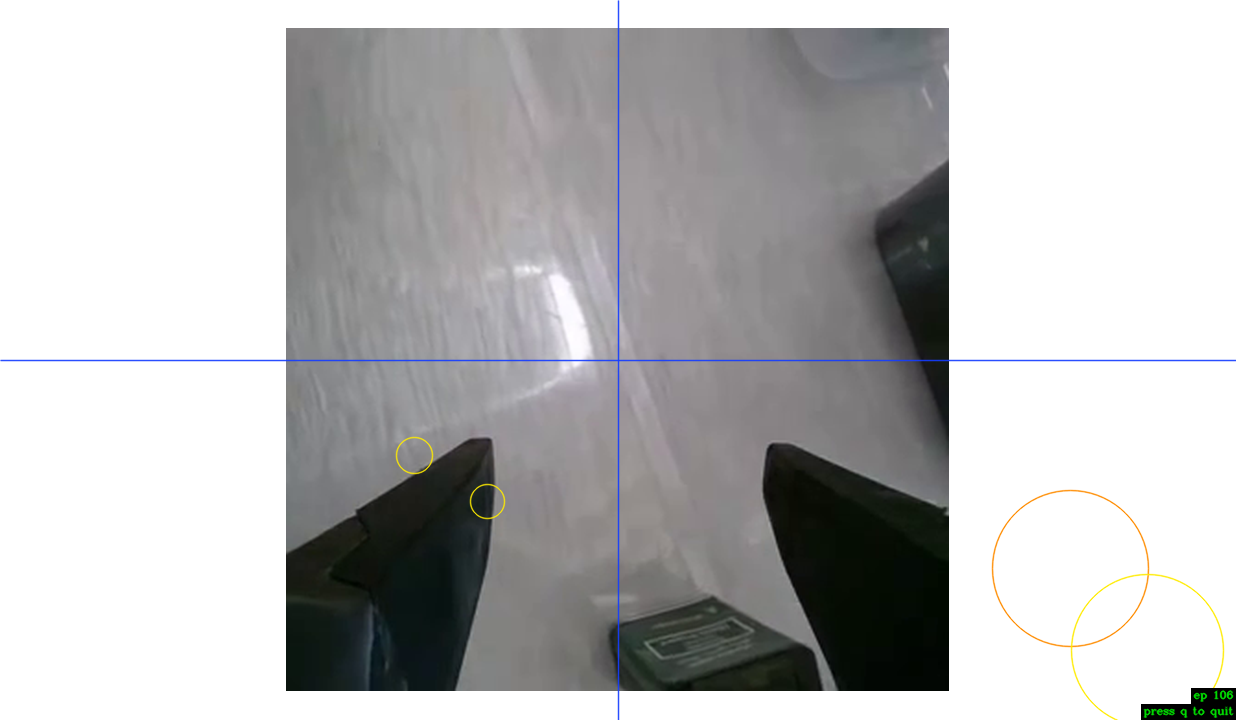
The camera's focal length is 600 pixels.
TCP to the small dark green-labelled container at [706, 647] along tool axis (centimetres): 8.6
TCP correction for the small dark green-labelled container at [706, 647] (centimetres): right by 4.2 / down by 13.5
